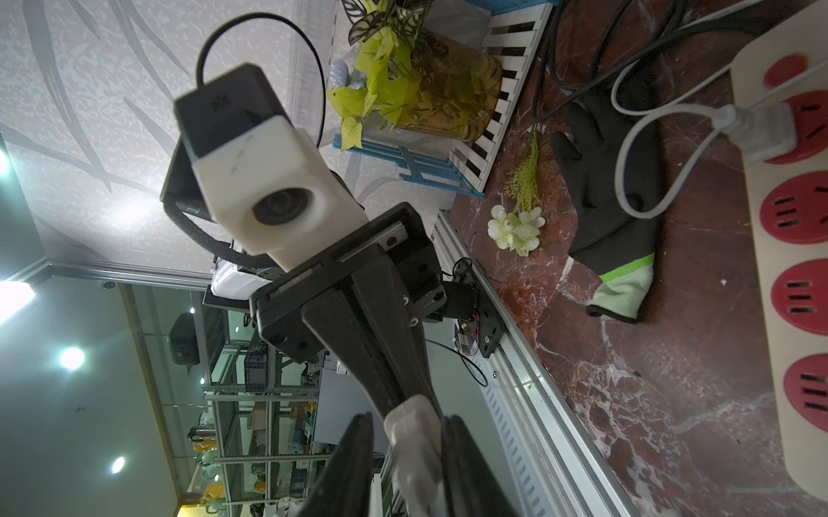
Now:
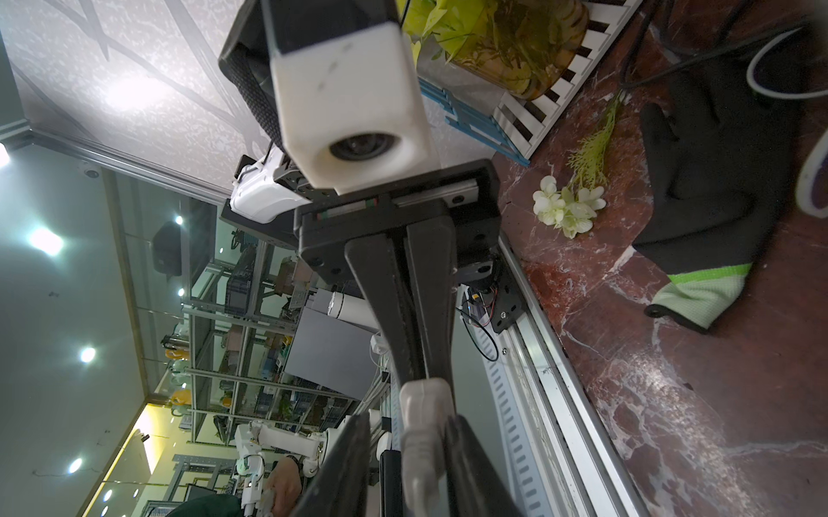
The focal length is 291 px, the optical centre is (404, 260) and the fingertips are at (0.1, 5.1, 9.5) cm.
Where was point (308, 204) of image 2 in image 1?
[266, 285]
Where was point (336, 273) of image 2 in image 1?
[304, 348]
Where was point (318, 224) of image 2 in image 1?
[272, 302]
